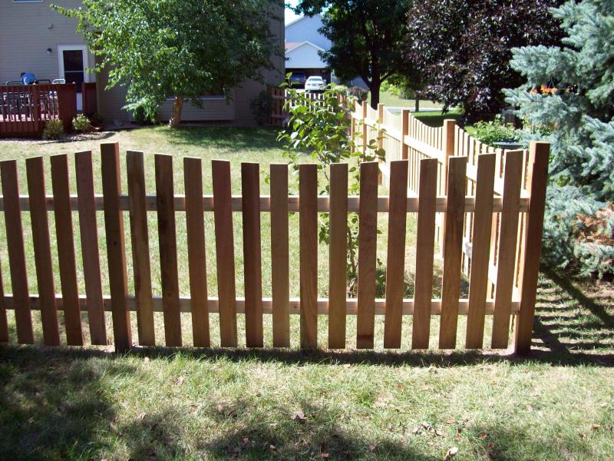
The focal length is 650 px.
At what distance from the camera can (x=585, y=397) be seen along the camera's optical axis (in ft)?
12.4

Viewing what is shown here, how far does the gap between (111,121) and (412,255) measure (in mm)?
15525

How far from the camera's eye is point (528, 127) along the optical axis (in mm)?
9391

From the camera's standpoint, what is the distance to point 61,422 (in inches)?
136

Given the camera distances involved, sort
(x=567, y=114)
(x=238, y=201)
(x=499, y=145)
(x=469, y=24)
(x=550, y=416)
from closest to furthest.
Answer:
(x=550, y=416) < (x=238, y=201) < (x=567, y=114) < (x=499, y=145) < (x=469, y=24)

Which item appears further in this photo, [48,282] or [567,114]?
[567,114]

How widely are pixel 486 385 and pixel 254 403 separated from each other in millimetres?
1407

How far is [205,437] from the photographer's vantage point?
3.35 m

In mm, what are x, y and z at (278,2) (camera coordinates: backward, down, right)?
(-19672, -6904, -873)

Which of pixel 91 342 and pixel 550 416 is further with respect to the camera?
pixel 91 342

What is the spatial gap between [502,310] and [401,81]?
32.9 m

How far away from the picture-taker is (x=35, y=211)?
4.29 meters

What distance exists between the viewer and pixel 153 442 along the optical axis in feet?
10.8

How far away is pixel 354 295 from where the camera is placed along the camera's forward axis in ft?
19.2

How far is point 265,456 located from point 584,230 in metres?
3.85

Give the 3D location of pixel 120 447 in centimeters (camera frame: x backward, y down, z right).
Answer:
(-325, 109, -94)

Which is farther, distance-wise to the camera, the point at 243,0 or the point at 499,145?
the point at 243,0

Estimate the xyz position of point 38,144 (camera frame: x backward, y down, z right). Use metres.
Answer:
(-14.81, -1.95, -6.13)

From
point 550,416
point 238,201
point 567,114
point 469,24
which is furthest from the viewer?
point 469,24

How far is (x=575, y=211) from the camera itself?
5.81 m

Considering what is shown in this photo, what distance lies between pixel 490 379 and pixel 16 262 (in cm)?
322

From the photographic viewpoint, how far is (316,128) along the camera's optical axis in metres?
5.55

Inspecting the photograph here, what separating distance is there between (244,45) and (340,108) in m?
12.7
